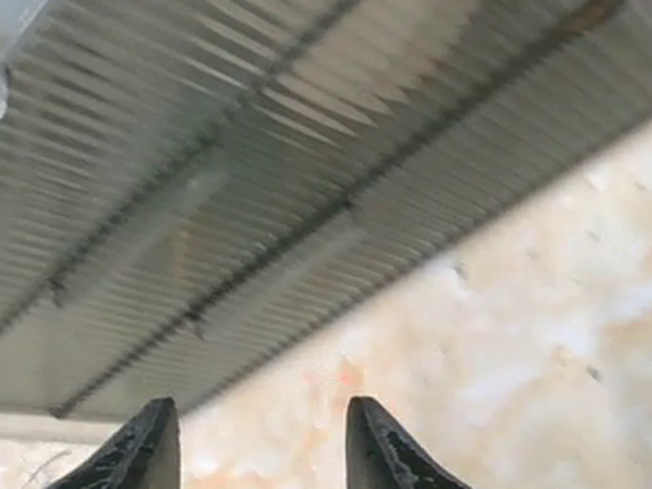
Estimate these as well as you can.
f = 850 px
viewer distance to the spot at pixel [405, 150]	218 mm
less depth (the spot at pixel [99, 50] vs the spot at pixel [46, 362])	The spot at pixel [99, 50]
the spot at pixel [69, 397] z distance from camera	292 mm
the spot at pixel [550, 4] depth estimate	188 mm
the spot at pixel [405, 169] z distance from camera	226 mm
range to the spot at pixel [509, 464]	246 mm
